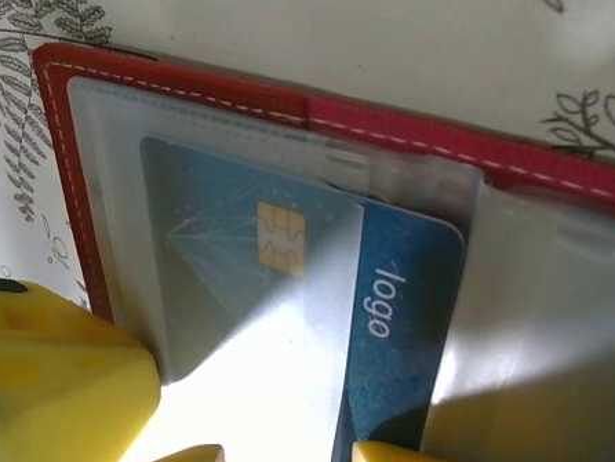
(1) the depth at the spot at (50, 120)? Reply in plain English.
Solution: Somewhere near 106 mm.
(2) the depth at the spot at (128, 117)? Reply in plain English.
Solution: Somewhere near 92 mm.
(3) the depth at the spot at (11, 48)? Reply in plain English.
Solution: Somewhere near 116 mm.
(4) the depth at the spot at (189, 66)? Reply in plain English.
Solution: Somewhere near 88 mm.
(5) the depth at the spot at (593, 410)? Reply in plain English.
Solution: Somewhere near 65 mm.
